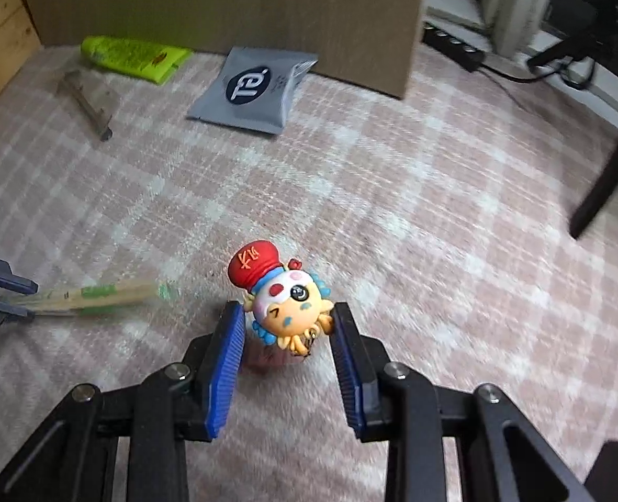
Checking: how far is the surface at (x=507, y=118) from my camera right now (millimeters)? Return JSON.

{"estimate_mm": 206}

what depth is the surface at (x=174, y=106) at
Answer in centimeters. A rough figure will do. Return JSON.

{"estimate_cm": 23}

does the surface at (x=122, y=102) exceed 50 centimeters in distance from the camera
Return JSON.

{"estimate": false}

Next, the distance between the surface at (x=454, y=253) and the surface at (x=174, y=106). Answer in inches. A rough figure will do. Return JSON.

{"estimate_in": 9}

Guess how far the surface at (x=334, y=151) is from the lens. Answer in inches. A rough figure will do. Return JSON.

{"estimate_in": 8}

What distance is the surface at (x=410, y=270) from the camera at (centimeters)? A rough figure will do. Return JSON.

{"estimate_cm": 18}

